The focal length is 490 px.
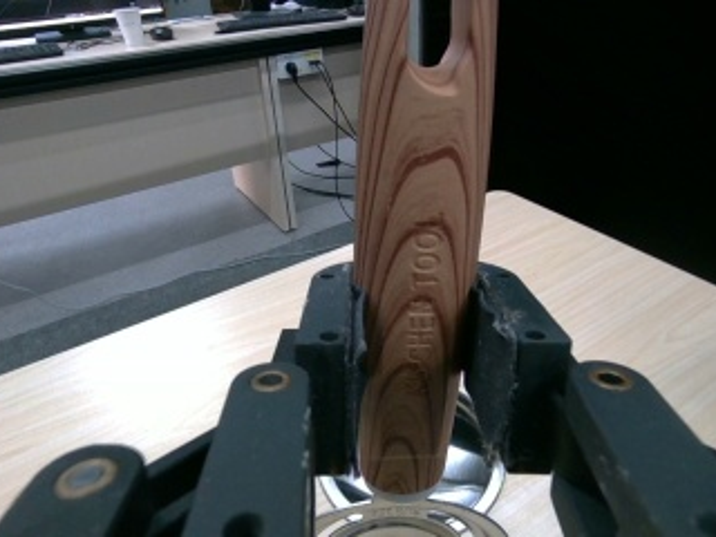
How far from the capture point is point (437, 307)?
9.2 centimetres

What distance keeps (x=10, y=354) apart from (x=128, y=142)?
0.741m

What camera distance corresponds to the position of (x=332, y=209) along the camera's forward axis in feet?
7.323

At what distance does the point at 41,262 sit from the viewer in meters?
1.920

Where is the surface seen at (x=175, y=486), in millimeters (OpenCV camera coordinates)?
(-25, 30, 67)

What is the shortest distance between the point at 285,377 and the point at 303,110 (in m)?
1.862

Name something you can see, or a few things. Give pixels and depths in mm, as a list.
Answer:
- wooden handle [417,240]: 88 mm

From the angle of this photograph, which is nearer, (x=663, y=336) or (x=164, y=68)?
(x=663, y=336)

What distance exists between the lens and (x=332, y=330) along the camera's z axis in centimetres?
8.1

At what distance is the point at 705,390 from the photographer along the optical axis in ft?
1.407

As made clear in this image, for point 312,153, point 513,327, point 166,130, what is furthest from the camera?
point 312,153

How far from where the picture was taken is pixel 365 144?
8.6cm

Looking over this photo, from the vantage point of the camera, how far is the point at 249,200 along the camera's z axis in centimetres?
231.5

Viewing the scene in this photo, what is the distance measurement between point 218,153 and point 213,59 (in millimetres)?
658

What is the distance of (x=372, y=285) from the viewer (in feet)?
0.303

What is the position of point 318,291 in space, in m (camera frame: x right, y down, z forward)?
(-0.008, 0.005, 0.095)

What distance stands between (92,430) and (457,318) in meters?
0.429

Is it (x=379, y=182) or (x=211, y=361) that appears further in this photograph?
(x=211, y=361)
